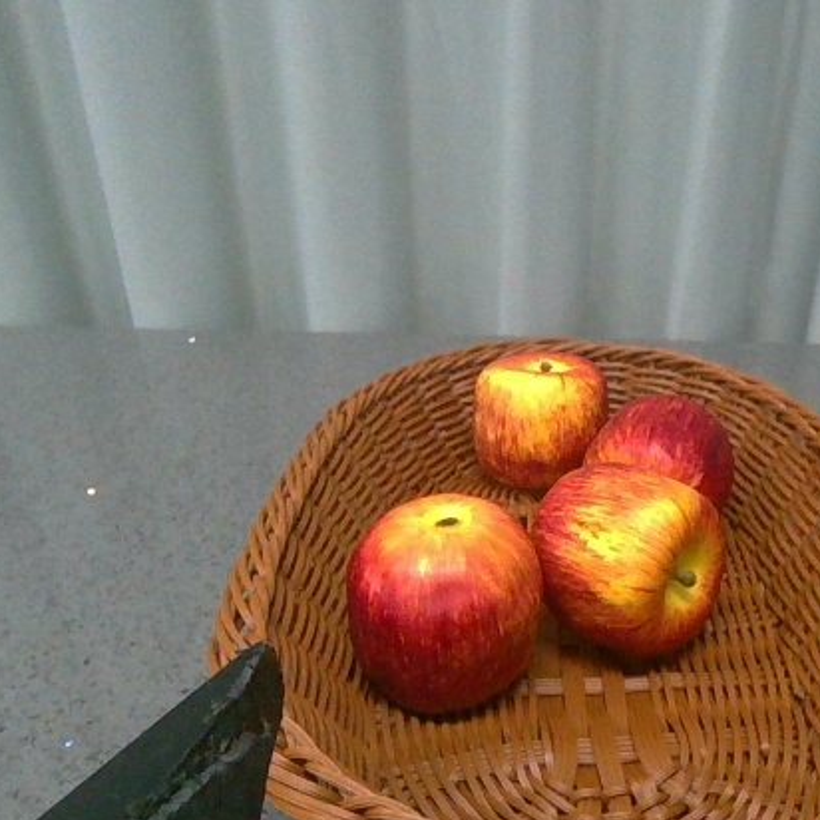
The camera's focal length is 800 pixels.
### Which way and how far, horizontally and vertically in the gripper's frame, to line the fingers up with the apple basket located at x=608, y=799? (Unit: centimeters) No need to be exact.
Right by 2 centimeters and down by 14 centimeters.

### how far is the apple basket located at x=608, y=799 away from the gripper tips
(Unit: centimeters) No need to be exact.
17 centimeters.

